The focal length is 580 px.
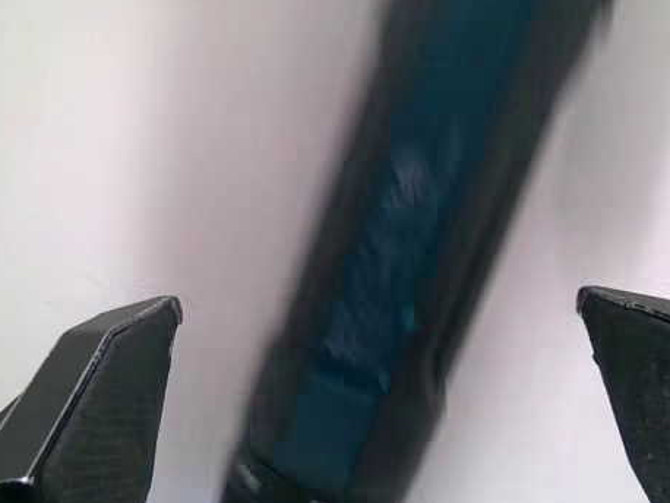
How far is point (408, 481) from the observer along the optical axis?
0.411 feet

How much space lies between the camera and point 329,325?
115 millimetres

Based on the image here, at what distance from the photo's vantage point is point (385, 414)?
4.59 inches

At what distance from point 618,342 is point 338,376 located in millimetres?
53

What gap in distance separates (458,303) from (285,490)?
0.180 ft

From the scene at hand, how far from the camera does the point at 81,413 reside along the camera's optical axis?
0.065 m

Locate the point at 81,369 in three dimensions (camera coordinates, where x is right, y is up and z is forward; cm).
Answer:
(-3.1, -1.4, 7.0)

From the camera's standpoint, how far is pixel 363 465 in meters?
0.119

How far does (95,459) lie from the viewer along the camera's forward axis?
0.068 metres

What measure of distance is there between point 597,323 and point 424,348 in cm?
3.3

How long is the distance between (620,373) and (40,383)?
8.3cm

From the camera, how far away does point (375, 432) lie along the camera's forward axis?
0.385ft

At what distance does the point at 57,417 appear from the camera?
0.207 feet

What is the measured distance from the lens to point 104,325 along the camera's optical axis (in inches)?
3.16

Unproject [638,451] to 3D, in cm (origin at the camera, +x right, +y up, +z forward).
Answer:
(4.6, -3.0, 8.5)

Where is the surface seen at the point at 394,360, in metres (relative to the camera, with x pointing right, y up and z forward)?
(0.012, -0.022, 0.113)

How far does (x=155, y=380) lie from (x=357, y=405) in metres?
0.043
